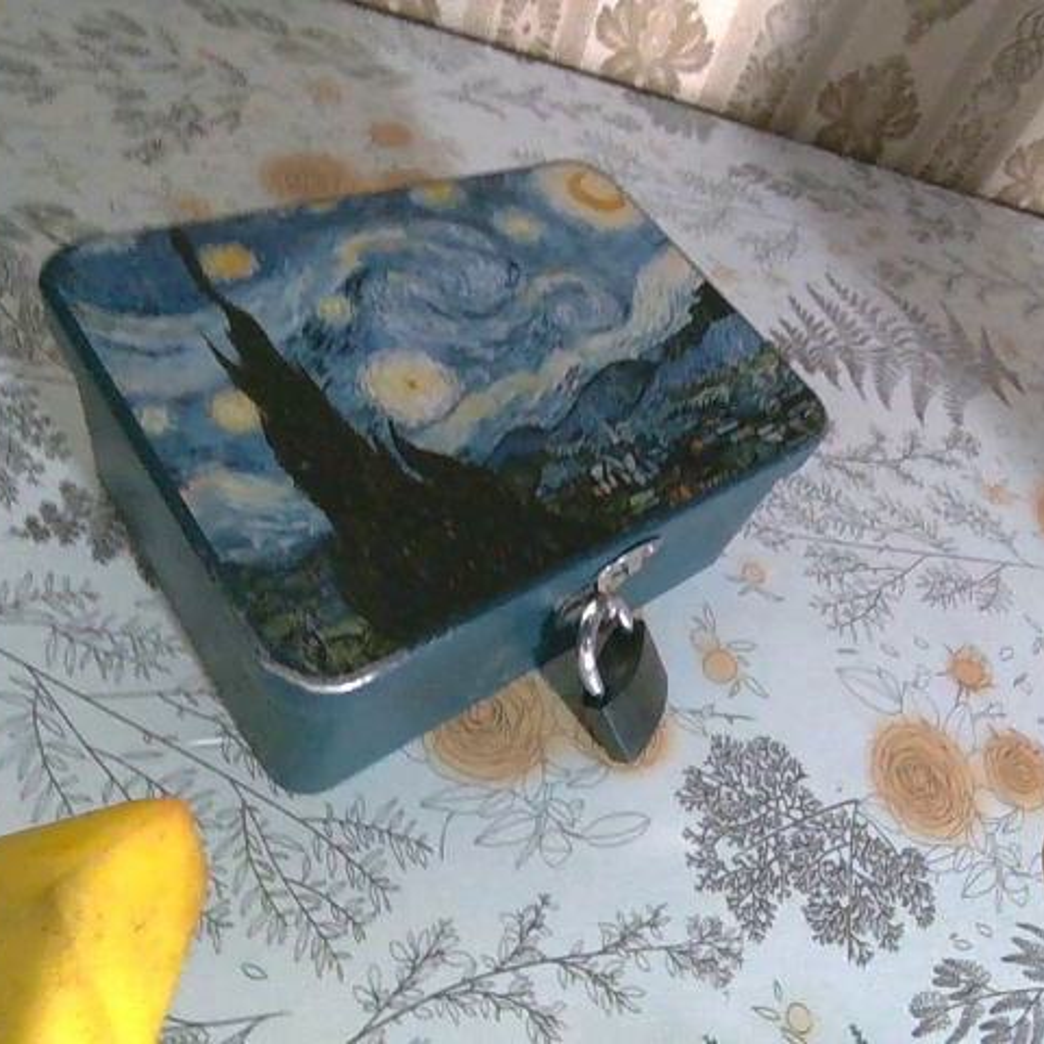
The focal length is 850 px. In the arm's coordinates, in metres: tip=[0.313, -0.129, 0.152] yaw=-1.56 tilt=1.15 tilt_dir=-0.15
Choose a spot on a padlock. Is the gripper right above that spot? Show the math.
Padlock: at (620, 675)
Spot straight below the gripper: (417, 1016)
Gap right in the image ~ 0.041 m
Gap up in the image ~ 0.082 m
Image right, in the arm's axes = (cos(yaw), sin(yaw)) = (cos(-1.56), sin(-1.56)) = (0.011, -1.000)
Image up, in the arm's axes = (-sin(yaw), cos(yaw)) = (1.000, 0.011)
Move = gap right * image right + gap up * image up = 0.041 * (0.011, -1.000) + 0.082 * (1.000, 0.011) = (0.082, -0.040) m
New position = tip + move = (0.313, -0.129) + (0.082, -0.040) = (0.395, -0.169) m
Distance to move = sqrt(0.082**2 + (-0.040)**2) = 0.091 m
Lined up (within 0.02 m)? 0.091 >= 0.02, so no
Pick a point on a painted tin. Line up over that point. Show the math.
Painted tin: at (425, 416)
Spot straight below the gripper: (417, 1016)
Gap right in the image ~ -0.026 m
Gap up in the image ~ 0.114 m
Image right, in the arm's axes = (cos(yaw), sin(yaw)) = (cos(-1.56), sin(-1.56)) = (0.011, -1.000)
Image up, in the arm's axes = (-sin(yaw), cos(yaw)) = (1.000, 0.011)
Move = gap right * image right + gap up * image up = -0.026 * (0.011, -1.000) + 0.114 * (1.000, 0.011) = (0.114, 0.027) m
New position = tip + move = (0.313, -0.129) + (0.114, 0.027) = (0.427, -0.102) m
Distance to move = sqrt(0.114**2 + 0.027**2) = 0.117 m
Lined up already (within 0.02 m)? 0.117 >= 0.02, so no
